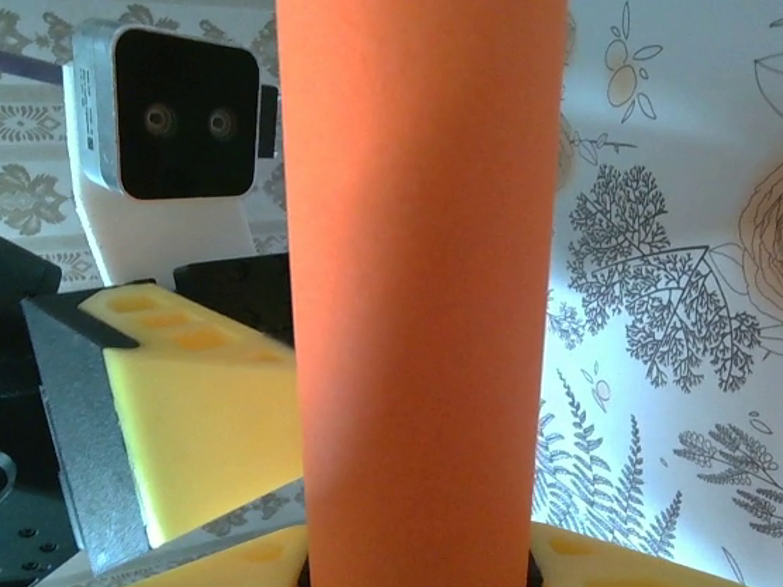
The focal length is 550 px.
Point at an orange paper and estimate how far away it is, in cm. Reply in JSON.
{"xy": [423, 102], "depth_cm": 5.0}
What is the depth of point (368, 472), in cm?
5.9
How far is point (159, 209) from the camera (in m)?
0.166
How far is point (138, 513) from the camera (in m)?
0.098
